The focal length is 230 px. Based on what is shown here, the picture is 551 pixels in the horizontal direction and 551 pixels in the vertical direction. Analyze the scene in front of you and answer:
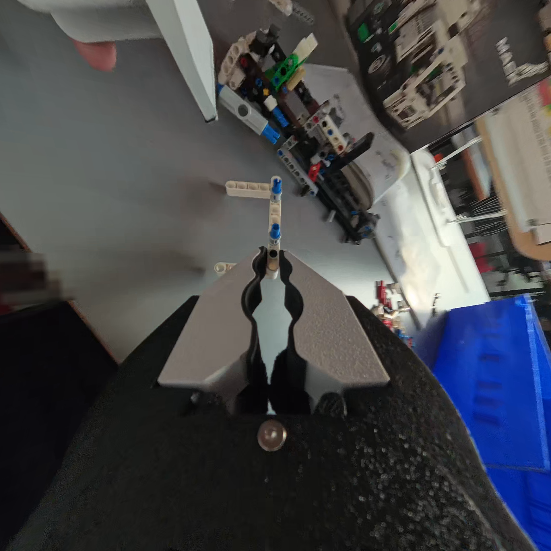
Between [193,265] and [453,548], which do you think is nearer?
[453,548]

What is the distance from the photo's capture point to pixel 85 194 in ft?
0.385

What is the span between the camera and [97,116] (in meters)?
0.128

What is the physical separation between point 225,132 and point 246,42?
0.064 m

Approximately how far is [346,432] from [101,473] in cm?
4.9

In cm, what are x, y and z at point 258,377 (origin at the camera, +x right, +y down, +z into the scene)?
(-1.2, 6.8, 15.5)

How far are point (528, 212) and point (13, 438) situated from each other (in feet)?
2.027

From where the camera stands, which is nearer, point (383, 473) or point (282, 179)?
point (383, 473)

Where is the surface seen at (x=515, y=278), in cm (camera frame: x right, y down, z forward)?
(476.2, 5.4, 458.0)

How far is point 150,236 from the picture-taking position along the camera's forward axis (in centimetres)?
13.3

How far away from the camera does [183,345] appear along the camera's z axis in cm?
7.4

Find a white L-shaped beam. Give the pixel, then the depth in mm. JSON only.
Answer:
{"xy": [275, 208], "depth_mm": 147}

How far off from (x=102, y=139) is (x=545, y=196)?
1.940 feet

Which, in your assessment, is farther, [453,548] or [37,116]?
[37,116]

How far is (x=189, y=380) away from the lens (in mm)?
64

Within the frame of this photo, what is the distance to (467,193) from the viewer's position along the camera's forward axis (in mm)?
3185

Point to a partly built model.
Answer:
(298, 119)

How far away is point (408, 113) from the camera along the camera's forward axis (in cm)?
37.8

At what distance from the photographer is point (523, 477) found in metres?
0.325
